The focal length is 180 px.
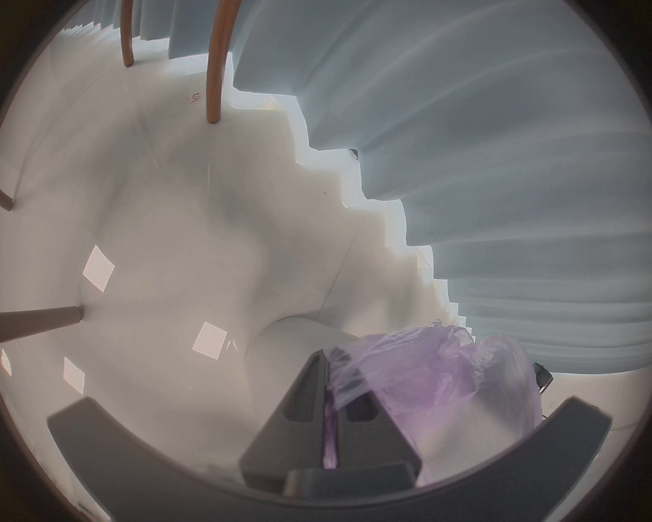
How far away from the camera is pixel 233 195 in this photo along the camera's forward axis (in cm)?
27.3

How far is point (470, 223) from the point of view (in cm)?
31.6

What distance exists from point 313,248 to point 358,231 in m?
0.14

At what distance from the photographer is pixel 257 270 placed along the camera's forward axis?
0.29 metres

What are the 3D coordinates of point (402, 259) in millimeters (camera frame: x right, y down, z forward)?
(253, -8, 550)

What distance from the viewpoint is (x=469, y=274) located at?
45.9cm

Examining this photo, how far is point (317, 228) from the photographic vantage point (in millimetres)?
368

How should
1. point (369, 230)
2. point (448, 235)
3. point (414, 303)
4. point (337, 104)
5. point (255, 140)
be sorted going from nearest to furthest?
point (337, 104)
point (255, 140)
point (448, 235)
point (369, 230)
point (414, 303)

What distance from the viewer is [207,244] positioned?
0.25 meters

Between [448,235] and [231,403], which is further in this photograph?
[448,235]

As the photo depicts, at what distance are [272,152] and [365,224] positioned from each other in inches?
11.19

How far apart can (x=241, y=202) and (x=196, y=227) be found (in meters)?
0.09

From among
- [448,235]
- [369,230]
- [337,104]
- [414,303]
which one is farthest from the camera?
[414,303]

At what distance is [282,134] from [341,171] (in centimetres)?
16.6

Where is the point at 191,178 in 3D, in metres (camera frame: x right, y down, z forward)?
(-0.226, -0.138, 0.231)

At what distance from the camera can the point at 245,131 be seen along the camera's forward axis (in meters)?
0.28

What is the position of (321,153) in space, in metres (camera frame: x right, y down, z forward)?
(-0.012, -0.259, 0.382)

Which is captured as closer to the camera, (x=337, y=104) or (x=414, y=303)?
(x=337, y=104)

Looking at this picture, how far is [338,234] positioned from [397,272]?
0.25 meters

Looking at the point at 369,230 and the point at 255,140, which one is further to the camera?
the point at 369,230

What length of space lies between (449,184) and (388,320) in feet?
1.33

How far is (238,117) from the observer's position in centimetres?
27.1

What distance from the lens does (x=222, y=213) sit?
10.35 inches
